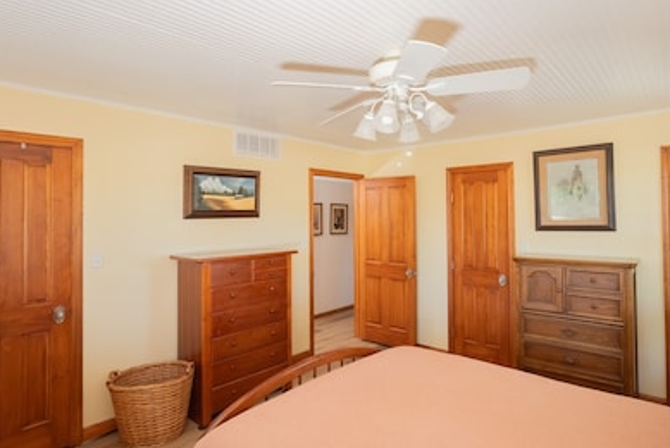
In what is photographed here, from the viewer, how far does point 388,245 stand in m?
4.52

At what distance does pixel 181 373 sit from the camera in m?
3.03

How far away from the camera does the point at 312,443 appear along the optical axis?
145 centimetres

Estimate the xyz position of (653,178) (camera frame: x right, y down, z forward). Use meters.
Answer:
(2.59, -0.37, 2.91)

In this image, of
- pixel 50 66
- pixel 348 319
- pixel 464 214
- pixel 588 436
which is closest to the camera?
pixel 588 436

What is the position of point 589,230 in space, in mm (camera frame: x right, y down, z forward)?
(2265, 48, 3230)

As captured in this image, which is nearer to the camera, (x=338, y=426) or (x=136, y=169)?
(x=338, y=426)

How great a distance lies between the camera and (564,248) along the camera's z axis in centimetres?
337

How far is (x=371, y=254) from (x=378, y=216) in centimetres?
48

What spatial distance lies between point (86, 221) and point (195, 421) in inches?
65.3

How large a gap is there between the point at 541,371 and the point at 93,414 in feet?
11.3

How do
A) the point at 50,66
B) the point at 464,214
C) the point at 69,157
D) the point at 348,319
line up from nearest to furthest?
the point at 50,66 < the point at 69,157 < the point at 464,214 < the point at 348,319

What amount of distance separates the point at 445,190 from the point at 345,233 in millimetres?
2433

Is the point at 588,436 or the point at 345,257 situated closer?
the point at 588,436

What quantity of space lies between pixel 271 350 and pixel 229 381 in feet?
1.37

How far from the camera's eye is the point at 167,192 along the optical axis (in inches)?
126

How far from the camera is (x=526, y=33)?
65.3 inches

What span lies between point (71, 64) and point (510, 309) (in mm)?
3814

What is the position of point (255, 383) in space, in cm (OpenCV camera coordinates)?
(-63, 131, 328)

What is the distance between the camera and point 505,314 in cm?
365

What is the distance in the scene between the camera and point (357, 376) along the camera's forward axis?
2.03 metres

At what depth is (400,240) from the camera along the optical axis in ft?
14.4

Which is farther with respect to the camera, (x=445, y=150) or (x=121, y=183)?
(x=445, y=150)
